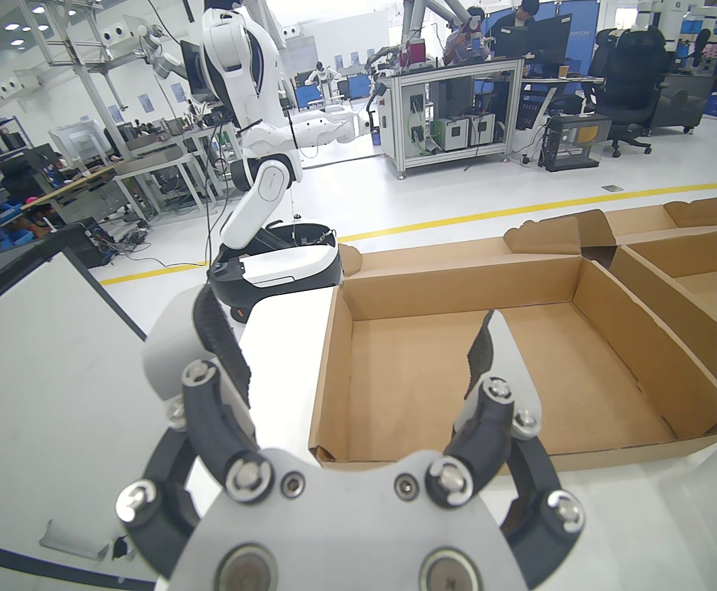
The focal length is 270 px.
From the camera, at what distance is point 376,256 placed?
1.987 feet

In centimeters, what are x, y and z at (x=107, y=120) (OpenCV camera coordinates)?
(-290.2, -213.8, 294.6)

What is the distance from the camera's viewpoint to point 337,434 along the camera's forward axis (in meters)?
0.24

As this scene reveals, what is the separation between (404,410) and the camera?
0.28 metres

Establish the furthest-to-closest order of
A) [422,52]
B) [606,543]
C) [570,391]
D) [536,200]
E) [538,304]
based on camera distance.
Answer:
1. [422,52]
2. [536,200]
3. [538,304]
4. [570,391]
5. [606,543]

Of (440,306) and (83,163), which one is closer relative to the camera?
(440,306)

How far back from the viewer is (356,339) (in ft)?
1.20

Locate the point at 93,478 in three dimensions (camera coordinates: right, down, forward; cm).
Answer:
(-37.1, 26.0, 35.3)

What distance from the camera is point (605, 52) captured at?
2.14 m

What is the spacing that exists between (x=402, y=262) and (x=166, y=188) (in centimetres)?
440.8

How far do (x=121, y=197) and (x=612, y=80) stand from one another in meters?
5.59

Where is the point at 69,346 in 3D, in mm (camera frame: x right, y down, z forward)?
(-419, 71, 372)

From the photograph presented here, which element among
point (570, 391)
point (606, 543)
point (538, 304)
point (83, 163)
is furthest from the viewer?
point (83, 163)

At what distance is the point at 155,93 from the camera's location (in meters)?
3.93

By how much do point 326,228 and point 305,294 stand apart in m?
1.21

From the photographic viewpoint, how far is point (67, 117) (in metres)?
3.63

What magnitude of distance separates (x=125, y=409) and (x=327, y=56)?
5.55 metres

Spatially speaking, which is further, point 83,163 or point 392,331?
point 83,163

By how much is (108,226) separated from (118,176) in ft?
3.05

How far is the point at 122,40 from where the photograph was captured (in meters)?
2.59

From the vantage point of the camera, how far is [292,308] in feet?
1.47

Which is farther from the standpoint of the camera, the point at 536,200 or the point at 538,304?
the point at 536,200

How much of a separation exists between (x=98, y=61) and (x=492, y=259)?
15.559 feet
